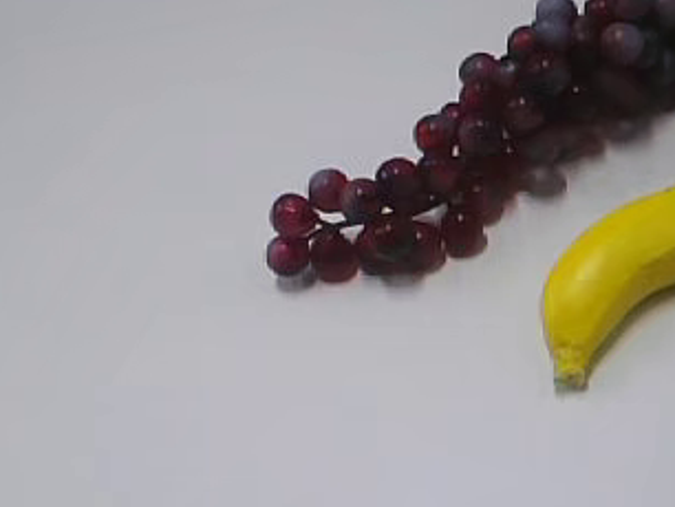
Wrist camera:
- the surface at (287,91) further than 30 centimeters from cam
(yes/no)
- yes
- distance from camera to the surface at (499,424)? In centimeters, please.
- 37.3 centimeters
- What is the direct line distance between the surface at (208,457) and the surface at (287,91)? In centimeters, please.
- 19.8 centimeters
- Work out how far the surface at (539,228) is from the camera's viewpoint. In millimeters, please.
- 432 millimeters
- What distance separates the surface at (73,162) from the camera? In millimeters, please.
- 515 millimeters
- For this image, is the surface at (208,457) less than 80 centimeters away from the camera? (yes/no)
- yes
